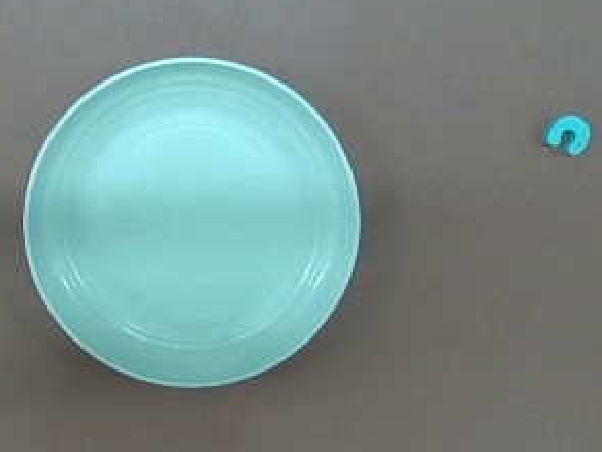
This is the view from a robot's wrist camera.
**Question:** How far is the spot at column 110, row 238 from me, looking through this camera?
A) 23.9 centimeters
B) 11.9 centimeters
C) 48.0 centimeters
**Answer:** C)

**Question:** Any idea how far the spot at column 359, row 110 is from the green plate at column 192, row 221?
A) 12.0 centimeters
B) 22.2 centimeters
**Answer:** A)

**Question:** From the camera, how far is the green plate at column 192, row 221?
A) 98.9 centimeters
B) 48.6 centimeters
**Answer:** B)

**Question:** From the camera, how far is the spot at column 359, row 110?
A) 22.4 centimeters
B) 33.2 centimeters
C) 49.2 centimeters
**Answer:** C)

